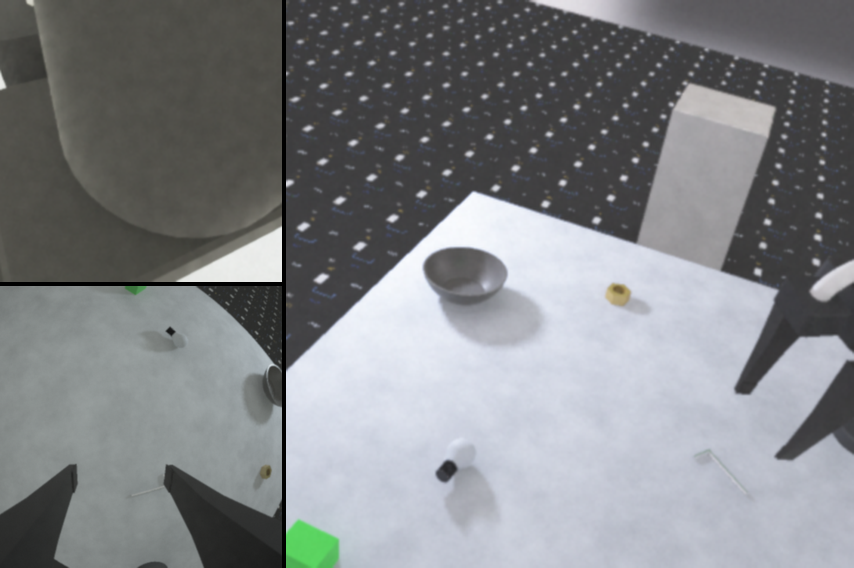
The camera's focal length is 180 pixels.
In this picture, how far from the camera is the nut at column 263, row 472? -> About 14.9 in.
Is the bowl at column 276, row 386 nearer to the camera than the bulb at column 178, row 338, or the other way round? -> The bulb.
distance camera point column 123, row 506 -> About 11.9 in.
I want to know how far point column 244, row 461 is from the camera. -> About 14.8 in.
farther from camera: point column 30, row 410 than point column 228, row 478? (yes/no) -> No.
